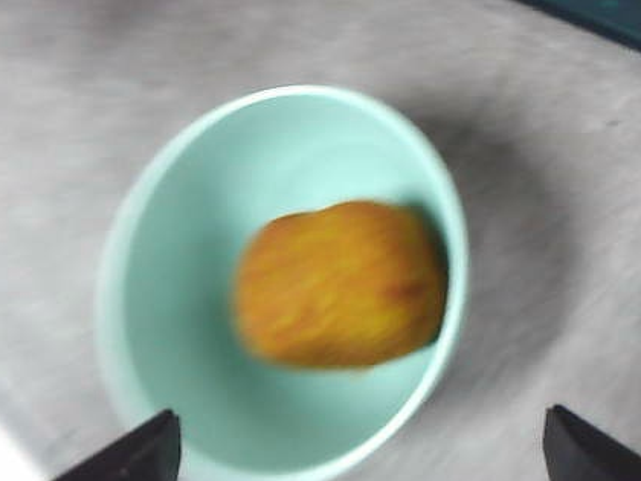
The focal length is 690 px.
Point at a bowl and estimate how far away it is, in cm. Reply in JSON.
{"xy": [174, 298], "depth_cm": 23.6}
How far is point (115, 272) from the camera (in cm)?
21.8
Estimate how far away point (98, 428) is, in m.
0.286
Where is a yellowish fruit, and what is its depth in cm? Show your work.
Location: (342, 284)
Edges: (339, 203), (339, 368)
Apparent size = 368 - 203 = 165 px
True size: about 5.2 cm
Depth = focal length * true size / apparent size = 690 * 5.2 / 165 = 21.7 cm
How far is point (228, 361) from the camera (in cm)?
24.4
